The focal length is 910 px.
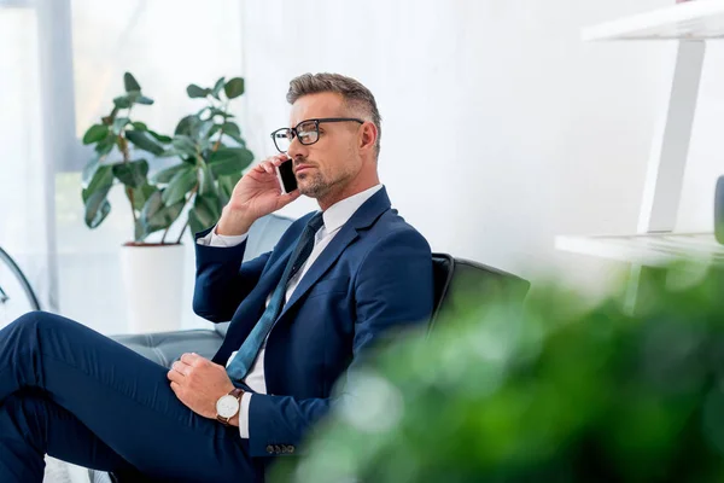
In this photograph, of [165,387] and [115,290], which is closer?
[165,387]

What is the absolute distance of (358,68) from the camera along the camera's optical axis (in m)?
3.17

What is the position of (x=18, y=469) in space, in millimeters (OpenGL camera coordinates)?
(-644, -427, -1700)

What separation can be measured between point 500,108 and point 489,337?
6.73 ft

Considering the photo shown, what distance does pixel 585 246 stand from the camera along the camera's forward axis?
1.23 metres

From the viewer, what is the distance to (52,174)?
4.52m

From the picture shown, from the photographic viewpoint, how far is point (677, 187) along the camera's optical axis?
1.29 meters

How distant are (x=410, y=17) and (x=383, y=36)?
23 cm

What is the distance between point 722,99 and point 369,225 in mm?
705

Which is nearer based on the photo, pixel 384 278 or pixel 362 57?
pixel 384 278

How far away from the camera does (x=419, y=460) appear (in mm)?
204

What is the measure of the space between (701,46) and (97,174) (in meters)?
3.18

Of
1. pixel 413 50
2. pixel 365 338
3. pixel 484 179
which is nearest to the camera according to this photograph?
pixel 365 338

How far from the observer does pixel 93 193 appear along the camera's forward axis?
4.03 metres

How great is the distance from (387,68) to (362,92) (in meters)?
0.91

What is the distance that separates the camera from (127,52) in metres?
4.58

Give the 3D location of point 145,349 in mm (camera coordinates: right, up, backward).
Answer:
(-712, -355, -2979)

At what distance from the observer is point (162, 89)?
464 centimetres

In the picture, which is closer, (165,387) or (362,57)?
(165,387)

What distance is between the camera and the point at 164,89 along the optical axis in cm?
464

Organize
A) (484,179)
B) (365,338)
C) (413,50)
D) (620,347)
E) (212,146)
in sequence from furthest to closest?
(212,146) > (413,50) > (484,179) > (365,338) > (620,347)

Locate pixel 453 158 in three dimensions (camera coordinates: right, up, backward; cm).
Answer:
(25, 23, -247)

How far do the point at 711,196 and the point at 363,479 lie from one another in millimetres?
1437
